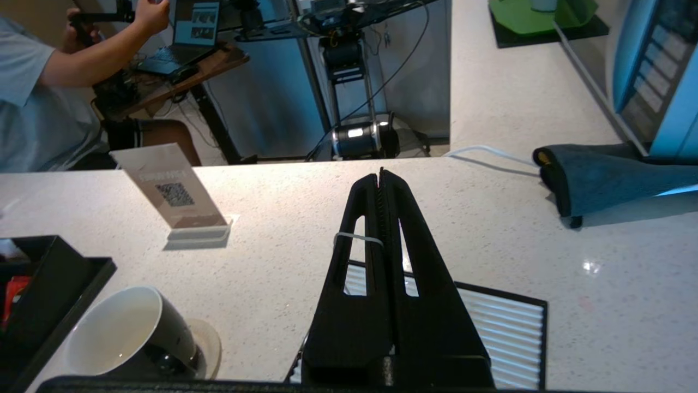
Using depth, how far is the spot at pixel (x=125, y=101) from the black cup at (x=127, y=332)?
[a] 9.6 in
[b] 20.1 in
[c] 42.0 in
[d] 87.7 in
c
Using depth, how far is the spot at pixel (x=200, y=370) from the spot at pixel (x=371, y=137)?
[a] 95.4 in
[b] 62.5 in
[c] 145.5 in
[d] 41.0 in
d
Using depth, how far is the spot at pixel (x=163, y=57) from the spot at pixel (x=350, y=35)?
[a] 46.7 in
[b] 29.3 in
b
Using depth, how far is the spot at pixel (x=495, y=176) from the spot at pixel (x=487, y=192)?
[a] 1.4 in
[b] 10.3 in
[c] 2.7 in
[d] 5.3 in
a
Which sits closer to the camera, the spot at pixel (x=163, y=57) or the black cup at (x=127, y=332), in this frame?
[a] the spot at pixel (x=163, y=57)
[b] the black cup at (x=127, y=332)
b
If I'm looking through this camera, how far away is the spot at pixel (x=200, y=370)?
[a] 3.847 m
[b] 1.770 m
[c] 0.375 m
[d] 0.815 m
c
